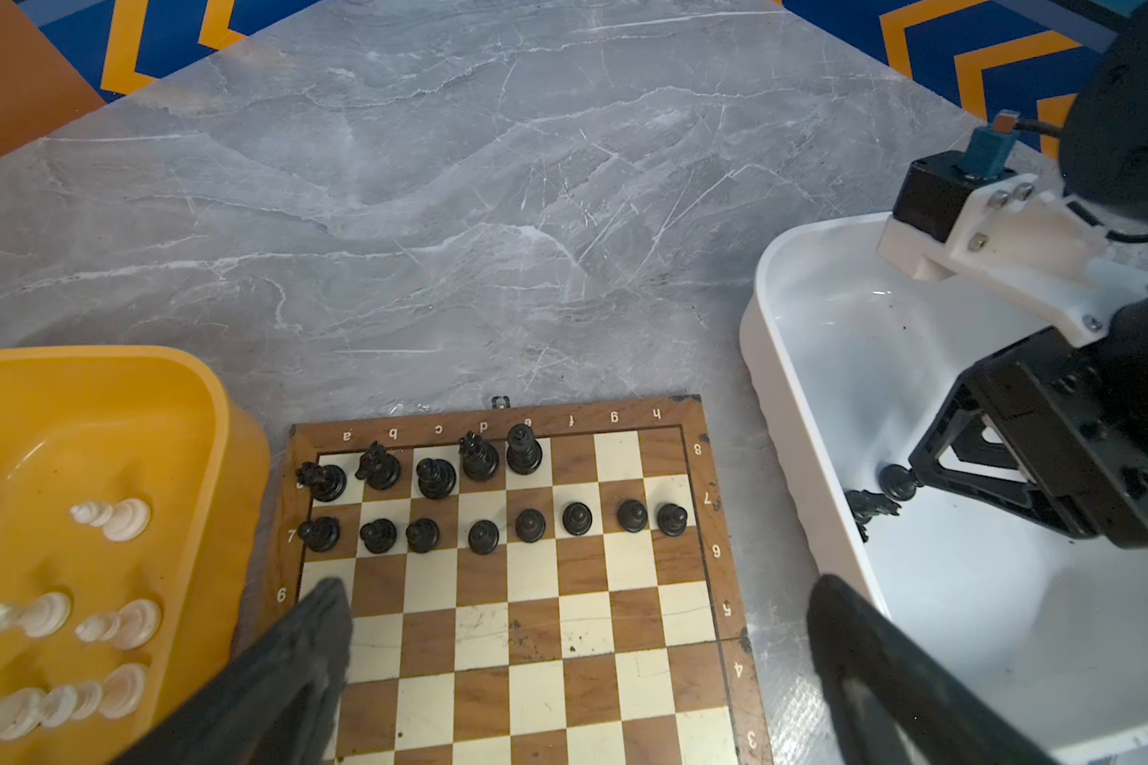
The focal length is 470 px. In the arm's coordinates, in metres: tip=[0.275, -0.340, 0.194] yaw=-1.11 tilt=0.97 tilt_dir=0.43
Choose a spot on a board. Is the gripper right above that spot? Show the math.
Board: at (530, 651)
Where the gripper would land: (560, 612)
Offset right in the image ≈ -0.014 m
Offset up in the image ≈ -0.015 m
Image right, in the arm's axes = (cos(yaw), sin(yaw)) = (cos(-1.11), sin(-1.11)) = (0.445, -0.896)
Image up, in the arm's axes = (-sin(yaw), cos(yaw)) = (0.896, 0.445)
Move = offset right × image right + offset up × image up = -0.014 × (0.445, -0.896) + (-0.015) × (0.896, 0.445) = (-0.020, 0.006) m
New position = tip + move = (0.275, -0.340) + (-0.020, 0.006) = (0.255, -0.334) m
Length of the move = √((-0.020)² + 0.006²) = 0.021 m
Lined up (within 0.02 m)? 0.021 ≥ 0.02, so no
